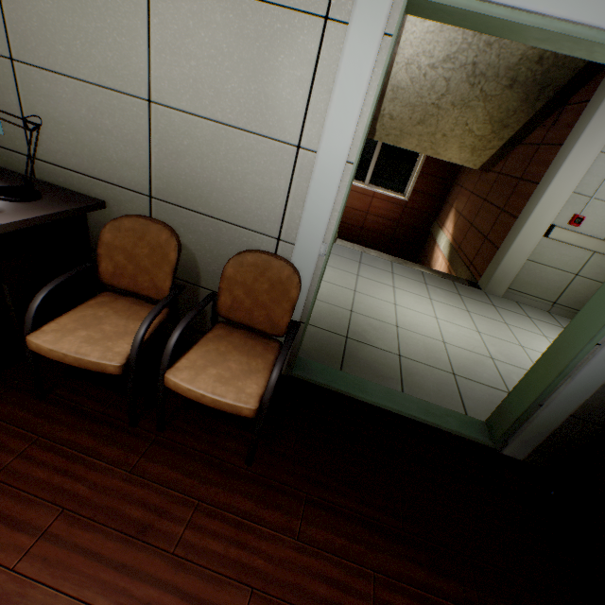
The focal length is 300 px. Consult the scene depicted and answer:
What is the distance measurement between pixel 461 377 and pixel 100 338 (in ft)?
8.97

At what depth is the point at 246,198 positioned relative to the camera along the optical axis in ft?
5.51

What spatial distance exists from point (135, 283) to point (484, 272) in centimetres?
503

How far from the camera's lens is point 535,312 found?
4.53 m

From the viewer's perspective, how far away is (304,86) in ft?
4.52

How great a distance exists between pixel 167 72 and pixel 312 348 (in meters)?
1.98

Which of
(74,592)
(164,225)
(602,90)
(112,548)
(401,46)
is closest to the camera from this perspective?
(74,592)

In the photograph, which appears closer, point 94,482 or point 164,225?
point 94,482

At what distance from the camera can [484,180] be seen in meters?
6.30

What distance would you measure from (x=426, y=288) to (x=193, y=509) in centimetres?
384

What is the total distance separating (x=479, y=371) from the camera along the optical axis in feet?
9.30

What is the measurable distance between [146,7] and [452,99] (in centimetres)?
502

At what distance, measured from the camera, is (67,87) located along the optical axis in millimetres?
1620

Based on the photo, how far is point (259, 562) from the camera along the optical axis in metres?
1.25

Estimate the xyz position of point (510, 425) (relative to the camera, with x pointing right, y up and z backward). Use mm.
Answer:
(1360, -805, -1974)

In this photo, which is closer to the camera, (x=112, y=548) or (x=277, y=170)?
(x=112, y=548)

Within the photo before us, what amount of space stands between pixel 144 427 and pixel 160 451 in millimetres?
173

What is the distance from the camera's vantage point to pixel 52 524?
1199mm

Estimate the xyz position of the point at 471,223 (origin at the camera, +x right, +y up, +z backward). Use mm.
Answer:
(3469, 1623, -6219)

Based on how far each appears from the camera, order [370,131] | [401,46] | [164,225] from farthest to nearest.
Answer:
[370,131], [401,46], [164,225]

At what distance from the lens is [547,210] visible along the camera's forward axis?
407 centimetres

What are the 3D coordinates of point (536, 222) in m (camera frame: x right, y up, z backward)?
(3.22, 1.10, -4.16)

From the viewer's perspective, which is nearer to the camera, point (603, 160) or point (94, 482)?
point (94, 482)
